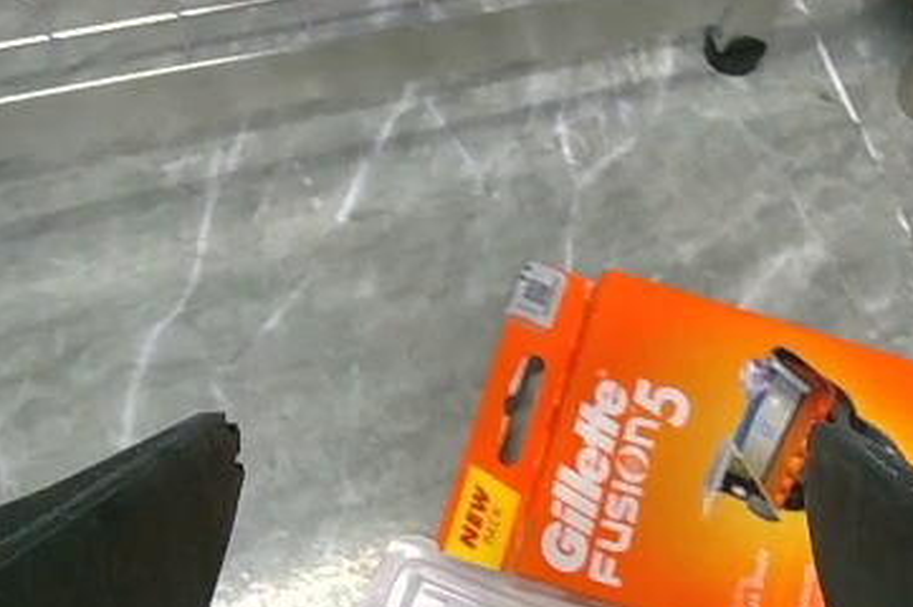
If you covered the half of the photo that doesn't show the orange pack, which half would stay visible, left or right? right
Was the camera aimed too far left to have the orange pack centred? yes
